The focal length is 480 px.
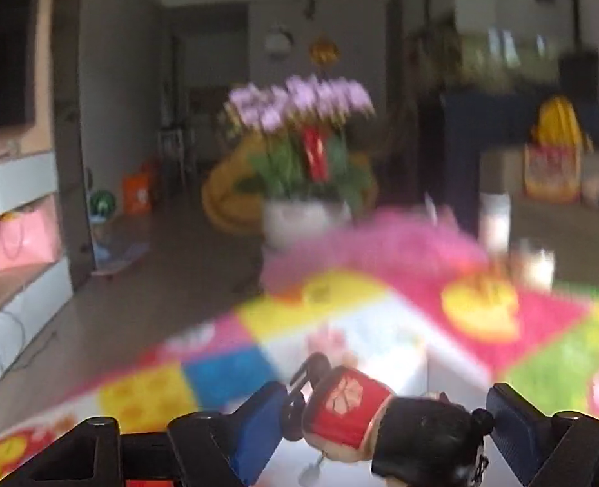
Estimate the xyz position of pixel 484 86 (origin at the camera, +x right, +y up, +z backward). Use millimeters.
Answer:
(904, 810, -2224)

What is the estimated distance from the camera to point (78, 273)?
2.350 meters

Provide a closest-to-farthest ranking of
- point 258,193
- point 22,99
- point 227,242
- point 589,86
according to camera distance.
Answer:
point 258,193 → point 22,99 → point 589,86 → point 227,242

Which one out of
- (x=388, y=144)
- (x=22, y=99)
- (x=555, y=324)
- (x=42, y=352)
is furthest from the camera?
(x=388, y=144)

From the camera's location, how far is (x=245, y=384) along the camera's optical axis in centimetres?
48.4

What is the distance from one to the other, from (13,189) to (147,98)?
3242mm

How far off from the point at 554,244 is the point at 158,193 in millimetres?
3735

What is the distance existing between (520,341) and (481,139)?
1844 mm

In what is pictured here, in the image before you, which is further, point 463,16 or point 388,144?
point 388,144

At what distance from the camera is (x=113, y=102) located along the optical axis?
3738 mm

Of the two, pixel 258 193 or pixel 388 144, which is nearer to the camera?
pixel 258 193

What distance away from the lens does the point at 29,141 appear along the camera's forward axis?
6.621ft

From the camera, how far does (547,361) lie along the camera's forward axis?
488 mm

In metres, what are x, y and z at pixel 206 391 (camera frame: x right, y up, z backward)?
(-0.098, -0.148, -0.473)

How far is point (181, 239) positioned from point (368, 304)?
2.658 m

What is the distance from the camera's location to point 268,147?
128.9 centimetres

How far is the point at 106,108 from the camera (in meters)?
3.583

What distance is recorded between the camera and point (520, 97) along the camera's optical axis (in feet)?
6.958

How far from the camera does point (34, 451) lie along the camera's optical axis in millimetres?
370

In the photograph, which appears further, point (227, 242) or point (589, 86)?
point (227, 242)

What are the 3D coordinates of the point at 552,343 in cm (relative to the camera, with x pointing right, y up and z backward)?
(30.1, -11.9, -51.3)

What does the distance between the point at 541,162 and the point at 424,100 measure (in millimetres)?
800

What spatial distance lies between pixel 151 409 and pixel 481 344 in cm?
37.3
